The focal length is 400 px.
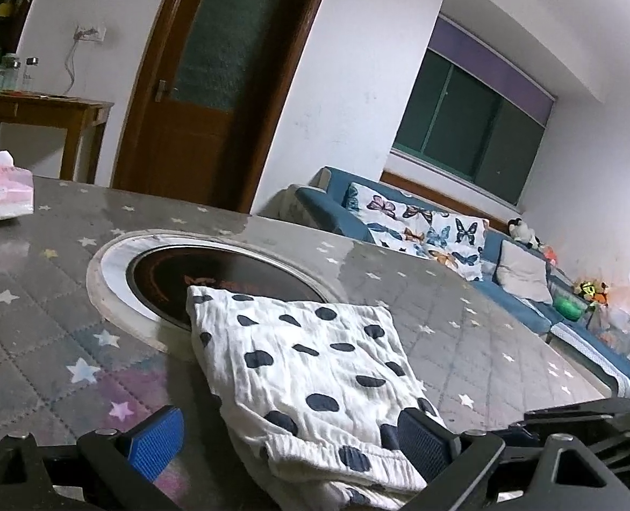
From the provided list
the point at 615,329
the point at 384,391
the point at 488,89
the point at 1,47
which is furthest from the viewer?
the point at 488,89

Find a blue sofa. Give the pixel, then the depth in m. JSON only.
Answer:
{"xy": [477, 255], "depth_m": 2.737}

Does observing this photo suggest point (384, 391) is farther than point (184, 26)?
No

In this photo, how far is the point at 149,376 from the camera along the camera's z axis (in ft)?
0.805

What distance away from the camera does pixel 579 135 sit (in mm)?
3205

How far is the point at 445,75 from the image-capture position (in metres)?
3.166

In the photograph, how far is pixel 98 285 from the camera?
33.4 centimetres

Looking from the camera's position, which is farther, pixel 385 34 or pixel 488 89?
pixel 488 89

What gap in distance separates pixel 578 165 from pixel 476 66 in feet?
4.401

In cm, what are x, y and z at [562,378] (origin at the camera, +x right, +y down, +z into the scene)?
(39.6, 17.9, 52.3)

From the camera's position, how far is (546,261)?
10.098 feet

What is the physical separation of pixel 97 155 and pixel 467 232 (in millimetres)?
2441

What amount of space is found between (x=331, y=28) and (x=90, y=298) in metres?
2.338

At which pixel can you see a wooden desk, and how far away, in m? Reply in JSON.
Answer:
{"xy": [20, 110], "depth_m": 1.170}

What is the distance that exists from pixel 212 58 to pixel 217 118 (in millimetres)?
404

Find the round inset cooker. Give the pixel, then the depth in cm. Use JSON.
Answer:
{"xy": [229, 271], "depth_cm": 47.6}

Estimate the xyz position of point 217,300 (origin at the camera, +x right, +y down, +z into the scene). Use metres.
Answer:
(-0.080, 0.037, 0.321)

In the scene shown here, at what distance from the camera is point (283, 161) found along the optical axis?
2.383 meters

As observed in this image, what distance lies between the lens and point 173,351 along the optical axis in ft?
0.929

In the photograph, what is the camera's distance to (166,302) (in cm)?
35.6
